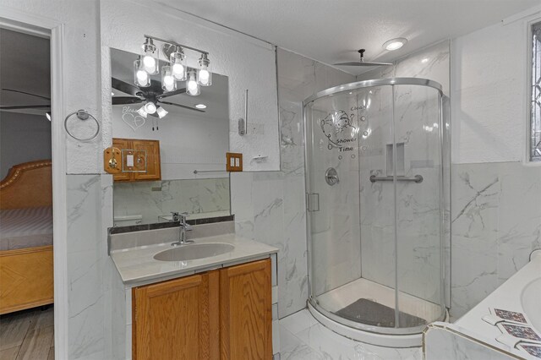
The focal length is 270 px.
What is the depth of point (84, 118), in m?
1.50
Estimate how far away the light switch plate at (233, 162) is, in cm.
202.5
